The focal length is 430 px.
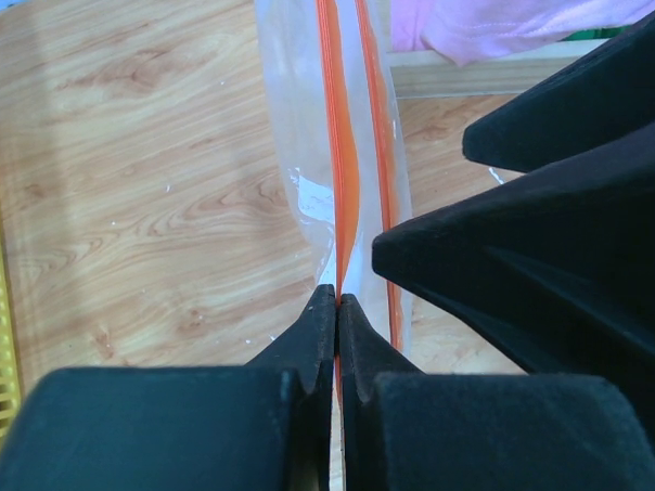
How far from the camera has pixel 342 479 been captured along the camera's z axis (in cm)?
34.6

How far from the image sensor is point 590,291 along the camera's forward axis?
3.04 inches

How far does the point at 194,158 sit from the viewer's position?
0.434m

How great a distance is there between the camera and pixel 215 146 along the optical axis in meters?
0.435

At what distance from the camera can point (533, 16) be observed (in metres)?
0.201

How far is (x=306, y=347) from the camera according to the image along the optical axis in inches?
3.66

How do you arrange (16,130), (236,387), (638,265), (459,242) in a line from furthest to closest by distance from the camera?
(16,130) > (459,242) > (638,265) > (236,387)

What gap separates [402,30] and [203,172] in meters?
0.249

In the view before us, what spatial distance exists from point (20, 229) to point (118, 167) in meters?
0.118

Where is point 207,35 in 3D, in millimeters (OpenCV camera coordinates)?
(-132, -231, 467)

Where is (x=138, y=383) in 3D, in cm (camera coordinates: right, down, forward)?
(-1.5, 1.1, 3.5)

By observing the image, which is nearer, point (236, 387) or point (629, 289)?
point (236, 387)

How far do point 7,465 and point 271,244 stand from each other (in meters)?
0.375

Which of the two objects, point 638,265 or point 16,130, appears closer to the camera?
point 638,265

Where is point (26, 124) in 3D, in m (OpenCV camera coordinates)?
(-0.329, -0.133, 0.468)

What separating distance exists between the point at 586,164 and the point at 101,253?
0.443 m

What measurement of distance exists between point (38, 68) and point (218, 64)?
0.210 meters

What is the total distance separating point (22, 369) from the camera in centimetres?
40.5

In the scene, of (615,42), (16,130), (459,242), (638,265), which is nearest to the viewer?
(638,265)

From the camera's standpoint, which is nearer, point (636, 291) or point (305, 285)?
point (636, 291)

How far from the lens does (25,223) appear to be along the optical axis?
1.442 ft

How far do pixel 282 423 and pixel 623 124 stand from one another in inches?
5.42

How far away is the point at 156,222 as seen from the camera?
42.3 cm
